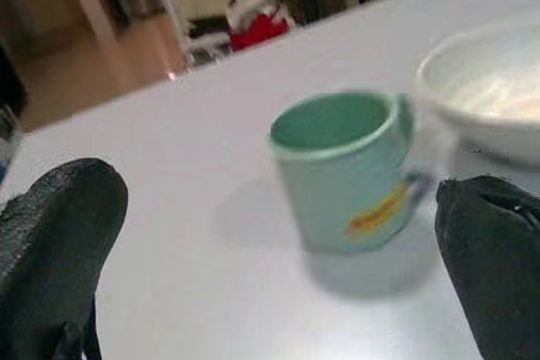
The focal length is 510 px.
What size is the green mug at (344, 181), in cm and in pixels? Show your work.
Actual span ≈ 10.8 cm
Edges: (339, 91), (349, 252)
Span in the image = √((349 - 339)² + (252 - 91)²) = 161 px
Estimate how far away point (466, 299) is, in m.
0.09
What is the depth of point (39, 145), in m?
0.67
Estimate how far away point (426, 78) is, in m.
0.36
